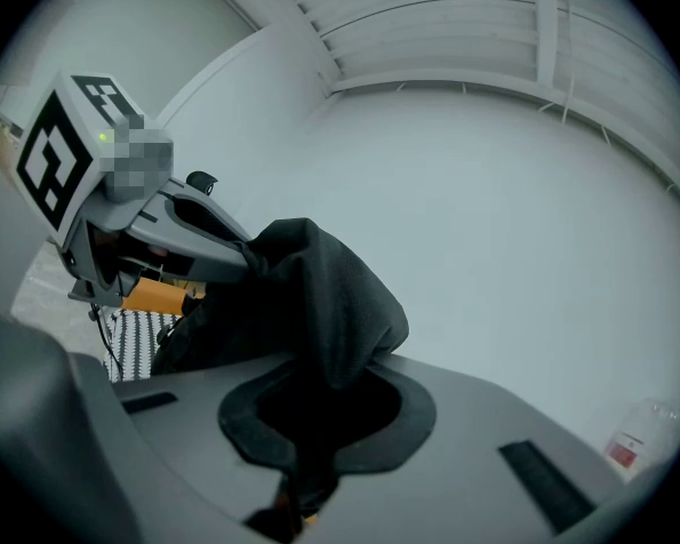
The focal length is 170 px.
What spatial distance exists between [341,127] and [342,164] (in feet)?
1.556

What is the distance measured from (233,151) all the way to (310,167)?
2.297 ft

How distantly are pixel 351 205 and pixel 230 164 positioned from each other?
1.143 meters

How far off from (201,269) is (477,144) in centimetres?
108.7

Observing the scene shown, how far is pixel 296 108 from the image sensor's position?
1183mm

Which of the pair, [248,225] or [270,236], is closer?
[270,236]

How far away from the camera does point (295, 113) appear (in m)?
1.211

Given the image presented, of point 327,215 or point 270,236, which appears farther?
point 327,215

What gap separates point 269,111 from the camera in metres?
1.059

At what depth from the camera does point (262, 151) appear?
4.044ft

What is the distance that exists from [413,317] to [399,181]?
0.606m

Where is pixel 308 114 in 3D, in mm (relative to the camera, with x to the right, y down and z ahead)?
(-303, -1526, 1289)

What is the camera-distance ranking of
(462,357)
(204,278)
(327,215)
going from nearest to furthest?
(204,278)
(462,357)
(327,215)

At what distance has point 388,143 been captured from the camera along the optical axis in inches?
32.57

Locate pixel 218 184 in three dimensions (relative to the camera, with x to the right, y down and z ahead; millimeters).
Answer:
(-999, -714, 1138)

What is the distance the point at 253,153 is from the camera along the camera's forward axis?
1191 mm

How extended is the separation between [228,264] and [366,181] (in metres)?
0.877

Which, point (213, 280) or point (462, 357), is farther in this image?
point (462, 357)

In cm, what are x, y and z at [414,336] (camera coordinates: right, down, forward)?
(24.8, 21.7, 53.8)

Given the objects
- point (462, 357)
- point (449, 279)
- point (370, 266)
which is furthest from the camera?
point (370, 266)

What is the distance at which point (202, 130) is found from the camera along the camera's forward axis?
825mm

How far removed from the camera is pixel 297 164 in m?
1.162

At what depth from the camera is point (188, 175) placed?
3.046 feet
